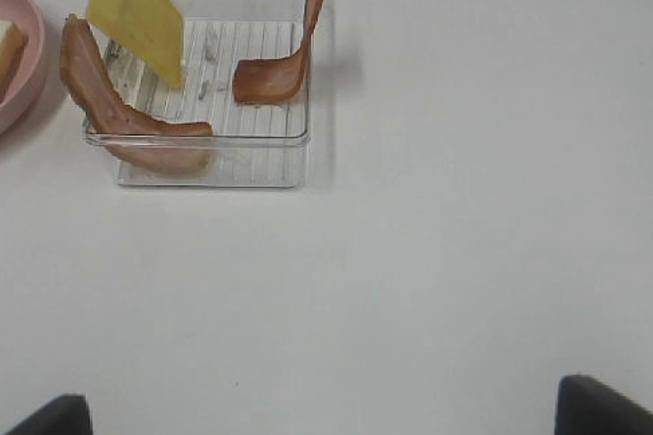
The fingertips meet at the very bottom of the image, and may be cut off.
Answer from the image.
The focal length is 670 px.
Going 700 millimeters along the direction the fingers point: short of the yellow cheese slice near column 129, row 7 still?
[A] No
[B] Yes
[A]
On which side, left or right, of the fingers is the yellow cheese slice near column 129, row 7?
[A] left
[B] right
[A]
